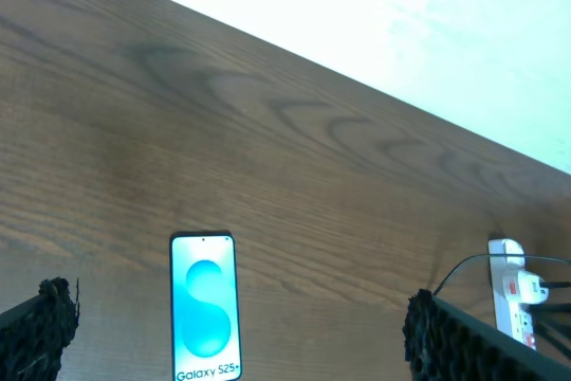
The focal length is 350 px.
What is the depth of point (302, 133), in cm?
49.2
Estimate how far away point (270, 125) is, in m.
0.47
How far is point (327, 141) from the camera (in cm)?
50.7
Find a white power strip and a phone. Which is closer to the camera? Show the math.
White power strip: pixel (514, 319), depth ≈ 54.2 cm
Phone: pixel (203, 282), depth ≈ 38.0 cm
Comparison: 38.0 < 54.2
Answer: phone
